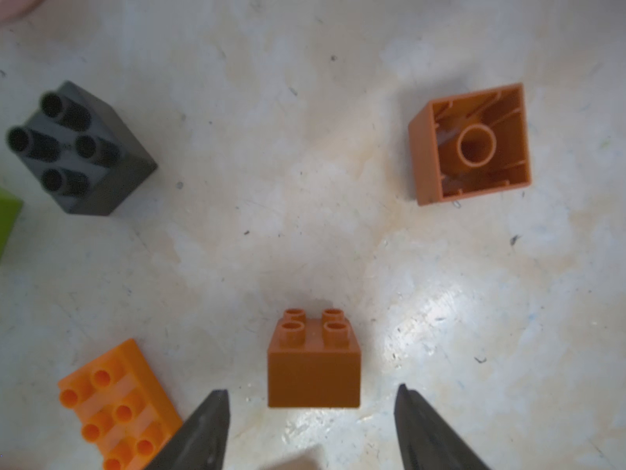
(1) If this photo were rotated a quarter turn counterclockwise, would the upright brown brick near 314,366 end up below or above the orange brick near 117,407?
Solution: above
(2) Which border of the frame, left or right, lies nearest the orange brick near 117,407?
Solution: left
